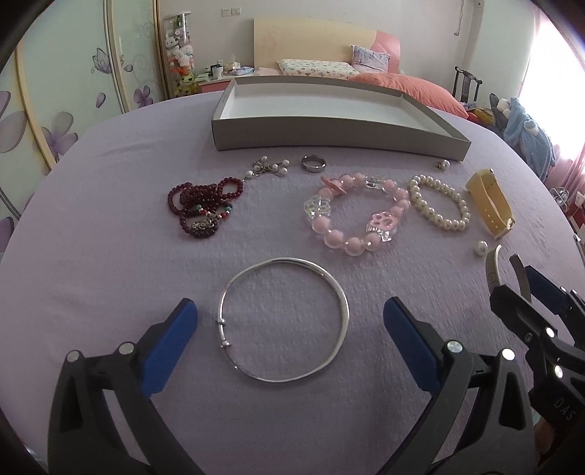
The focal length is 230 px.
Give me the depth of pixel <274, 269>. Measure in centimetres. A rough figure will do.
Approximately 13 centimetres.
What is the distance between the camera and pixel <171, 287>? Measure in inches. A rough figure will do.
It's roughly 5 inches from the lens.
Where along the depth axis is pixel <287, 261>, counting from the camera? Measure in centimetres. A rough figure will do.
Estimated at 13 centimetres.
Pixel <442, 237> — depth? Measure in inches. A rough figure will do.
6 inches from the camera.
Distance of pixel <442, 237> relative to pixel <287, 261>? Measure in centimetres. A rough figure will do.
Close to 13 centimetres.
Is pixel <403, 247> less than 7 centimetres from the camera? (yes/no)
No.
